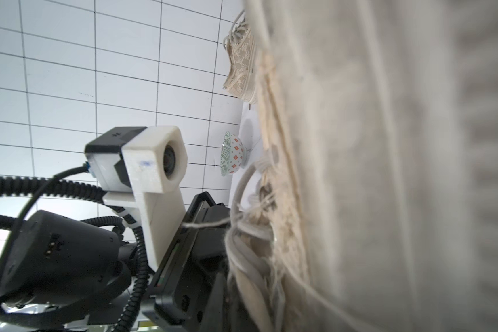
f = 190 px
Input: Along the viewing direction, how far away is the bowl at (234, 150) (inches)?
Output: 19.5 inches
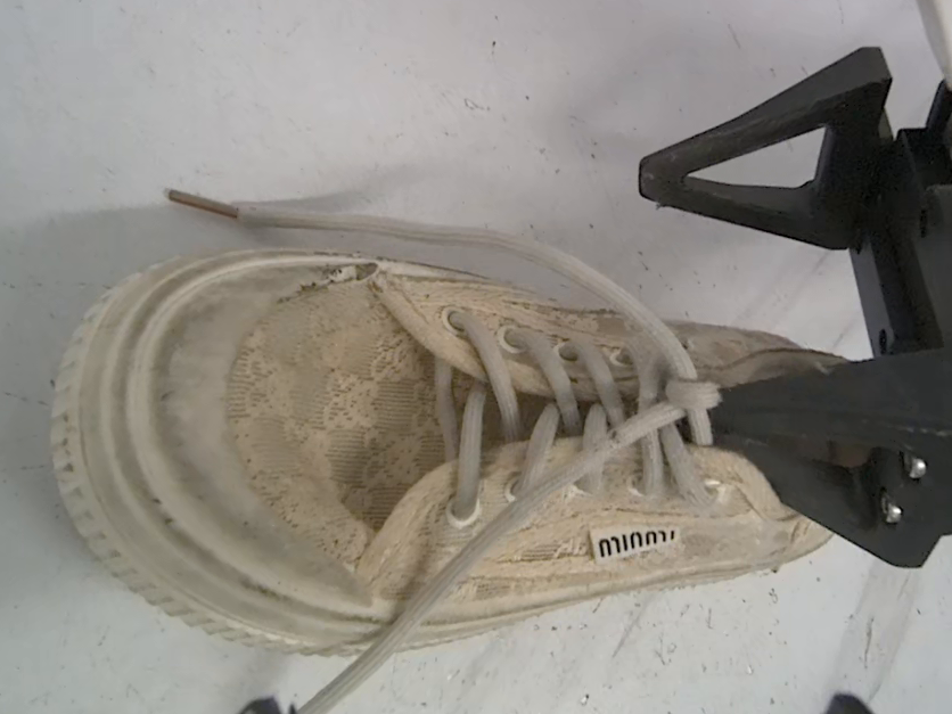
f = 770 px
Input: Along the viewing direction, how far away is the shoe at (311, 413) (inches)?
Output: 7.1 inches
